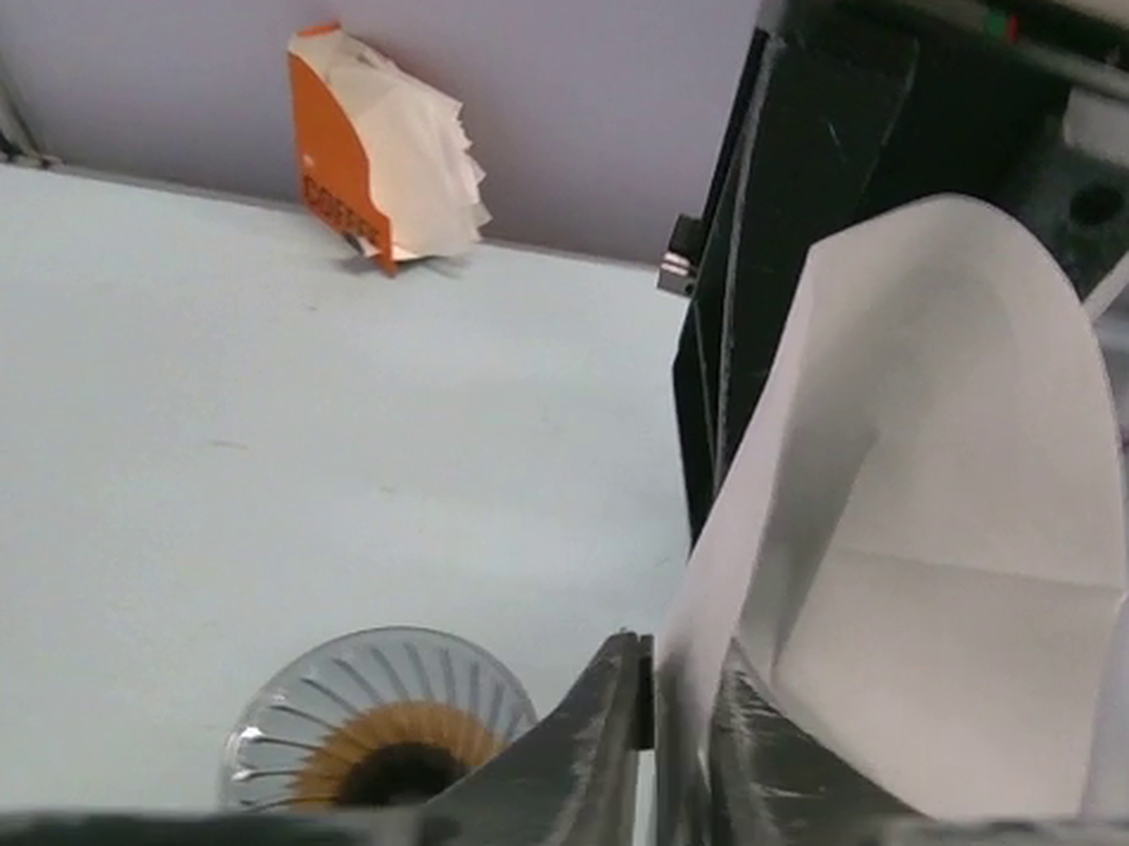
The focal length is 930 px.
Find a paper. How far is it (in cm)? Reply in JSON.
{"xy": [423, 171], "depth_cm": 71.7}
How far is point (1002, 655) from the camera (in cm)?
15.3
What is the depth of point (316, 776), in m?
0.363
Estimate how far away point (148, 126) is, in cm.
79.6
